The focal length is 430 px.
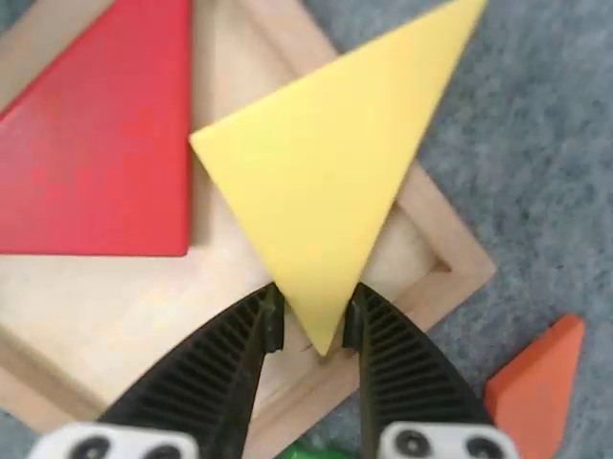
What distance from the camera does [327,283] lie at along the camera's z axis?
127 mm

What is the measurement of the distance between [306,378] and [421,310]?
0.044 m

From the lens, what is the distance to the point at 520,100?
0.413ft

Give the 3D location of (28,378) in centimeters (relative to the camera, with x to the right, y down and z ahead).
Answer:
(-7.9, 4.4, 12.5)

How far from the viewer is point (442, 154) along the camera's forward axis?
0.127 m

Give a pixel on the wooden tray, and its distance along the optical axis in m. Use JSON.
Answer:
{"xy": [450, 278], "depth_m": 0.133}

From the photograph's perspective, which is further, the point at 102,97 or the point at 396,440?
the point at 102,97

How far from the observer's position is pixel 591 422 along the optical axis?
0.537 ft

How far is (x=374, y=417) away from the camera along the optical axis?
0.267 ft

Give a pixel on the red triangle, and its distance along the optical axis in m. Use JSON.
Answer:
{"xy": [104, 143], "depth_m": 0.112}

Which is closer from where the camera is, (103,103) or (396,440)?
(396,440)

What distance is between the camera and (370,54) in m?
0.109

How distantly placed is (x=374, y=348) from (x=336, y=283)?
30 mm

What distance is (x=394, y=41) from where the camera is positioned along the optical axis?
0.356 ft

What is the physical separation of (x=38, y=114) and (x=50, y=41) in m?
0.018

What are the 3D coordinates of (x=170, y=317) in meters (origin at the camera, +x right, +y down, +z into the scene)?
(-0.040, 0.028, 0.132)

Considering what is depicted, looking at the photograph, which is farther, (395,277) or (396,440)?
(395,277)

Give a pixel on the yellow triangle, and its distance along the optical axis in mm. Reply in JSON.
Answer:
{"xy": [326, 182], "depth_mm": 117}

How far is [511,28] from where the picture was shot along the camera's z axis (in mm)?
120

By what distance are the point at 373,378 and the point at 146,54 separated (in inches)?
3.66
